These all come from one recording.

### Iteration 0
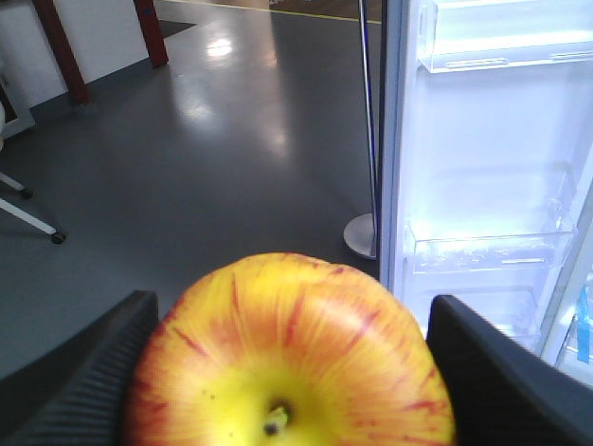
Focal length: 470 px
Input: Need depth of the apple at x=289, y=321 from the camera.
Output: 0.09 metres.
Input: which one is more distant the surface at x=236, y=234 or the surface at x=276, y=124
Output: The surface at x=276, y=124.
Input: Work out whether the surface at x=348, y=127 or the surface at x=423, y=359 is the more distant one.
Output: The surface at x=348, y=127.
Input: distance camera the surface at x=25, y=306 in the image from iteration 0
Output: 1.84 metres.

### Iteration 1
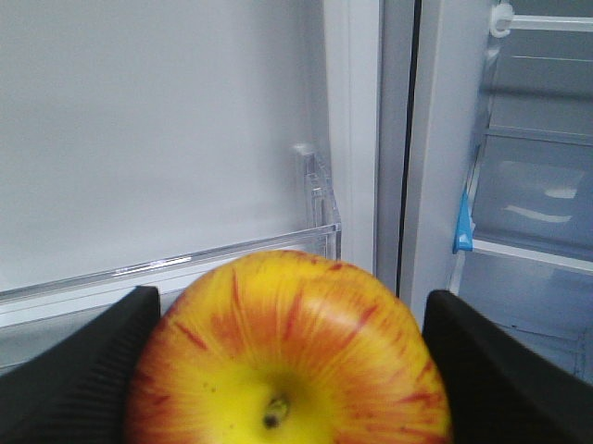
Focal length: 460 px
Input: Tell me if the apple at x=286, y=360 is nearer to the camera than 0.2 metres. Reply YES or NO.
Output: YES.
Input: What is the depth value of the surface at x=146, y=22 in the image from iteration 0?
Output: 3.46 metres.

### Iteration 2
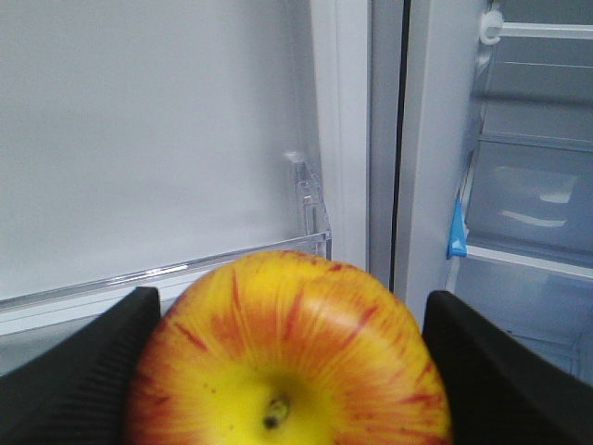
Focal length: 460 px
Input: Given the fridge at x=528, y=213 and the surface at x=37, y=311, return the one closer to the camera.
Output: The surface at x=37, y=311.
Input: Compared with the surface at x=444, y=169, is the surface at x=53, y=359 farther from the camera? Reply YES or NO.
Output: NO.
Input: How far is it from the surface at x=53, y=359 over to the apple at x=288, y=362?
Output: 0.04 metres.
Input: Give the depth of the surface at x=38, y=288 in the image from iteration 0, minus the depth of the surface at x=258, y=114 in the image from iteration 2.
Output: 1.62 metres.
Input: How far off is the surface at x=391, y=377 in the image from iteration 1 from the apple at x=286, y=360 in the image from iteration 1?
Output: 0.02 metres.
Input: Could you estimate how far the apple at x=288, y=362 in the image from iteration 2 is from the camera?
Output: 0.08 metres.
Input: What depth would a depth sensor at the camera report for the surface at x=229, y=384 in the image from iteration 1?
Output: 0.09 metres.
